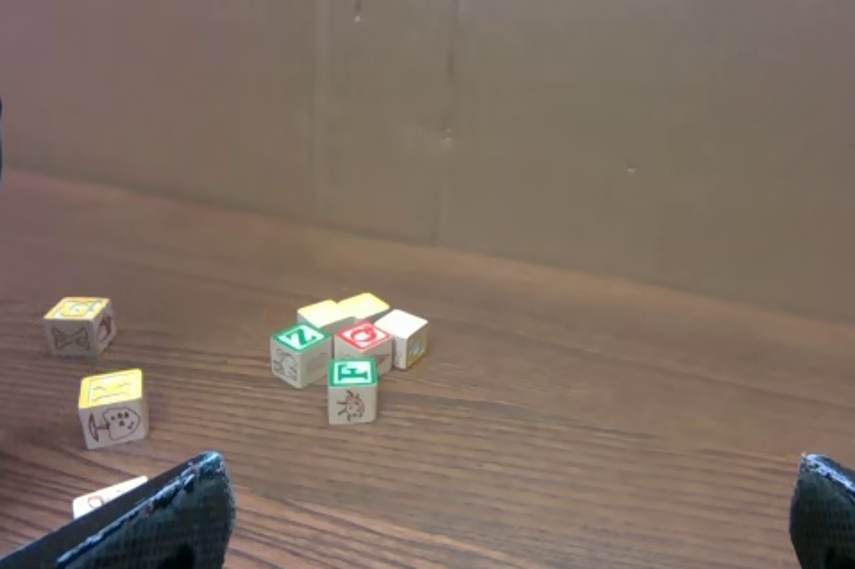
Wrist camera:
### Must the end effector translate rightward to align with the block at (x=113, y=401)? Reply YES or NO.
NO

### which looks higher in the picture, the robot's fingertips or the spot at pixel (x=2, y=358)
the spot at pixel (x=2, y=358)

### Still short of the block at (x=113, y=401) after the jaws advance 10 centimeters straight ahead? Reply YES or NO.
YES

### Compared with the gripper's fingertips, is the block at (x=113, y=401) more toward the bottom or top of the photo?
top

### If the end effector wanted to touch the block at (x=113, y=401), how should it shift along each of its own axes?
left 22.4 centimeters, down 13.0 centimeters and forward 19.2 centimeters

